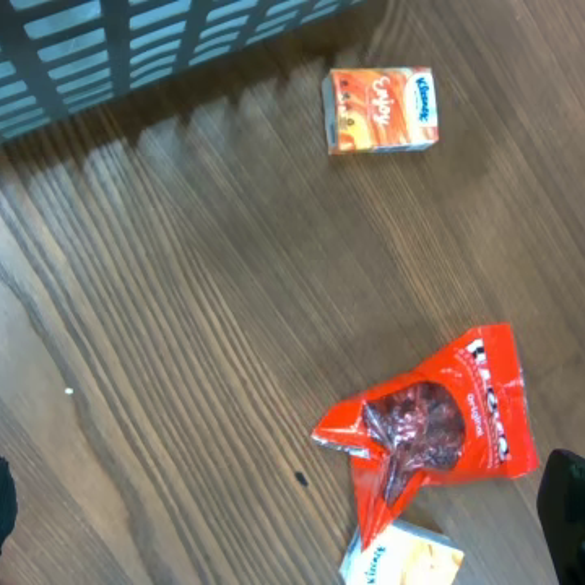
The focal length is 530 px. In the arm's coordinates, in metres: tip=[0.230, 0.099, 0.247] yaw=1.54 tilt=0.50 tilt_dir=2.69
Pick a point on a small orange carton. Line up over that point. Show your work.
Small orange carton: pixel (379, 111)
Going straight down, the gripper lands at: (187, 344)
Error right in the picture ≈ 0.123 m
Error up in the picture ≈ 0.156 m
Picture right, in the arm's axes = (cos(yaw), sin(yaw)) = (cos(1.54), sin(1.54)) = (0.031, 1.000)
Picture up, in the arm's axes = (-sin(yaw), cos(yaw)) = (-1.000, 0.031)
Move = error right × picture right + error up × picture up = 0.123 × (0.031, 1.000) + 0.156 × (-1.000, 0.031) = (-0.152, 0.128) m
New position = tip + move = (0.230, 0.099) + (-0.152, 0.128) = (0.078, 0.227) m
Distance to move = √((-0.152)² + 0.128²) = 0.199 m
Lined up to begin with (within 0.02 m)? 0.199 ≥ 0.02, so no
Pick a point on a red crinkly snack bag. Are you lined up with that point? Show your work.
Red crinkly snack bag: pixel (439, 424)
Going straight down, the gripper lands at: (187, 344)
Error right in the picture ≈ 0.161 m
Error up in the picture ≈ -0.051 m
Picture right, in the arm's axes = (cos(yaw), sin(yaw)) = (cos(1.54), sin(1.54)) = (0.031, 1.000)
Picture up, in the arm's axes = (-sin(yaw), cos(yaw)) = (-1.000, 0.031)
Move = error right × picture right + error up × picture up = 0.161 × (0.031, 1.000) + (-0.051) × (-1.000, 0.031) = (0.056, 0.159) m
New position = tip + move = (0.230, 0.099) + (0.056, 0.159) = (0.286, 0.258) m
Distance to move = √(0.056² + 0.159²) = 0.169 m
Lined up (within 0.02 m)? 0.169 ≥ 0.02, so no
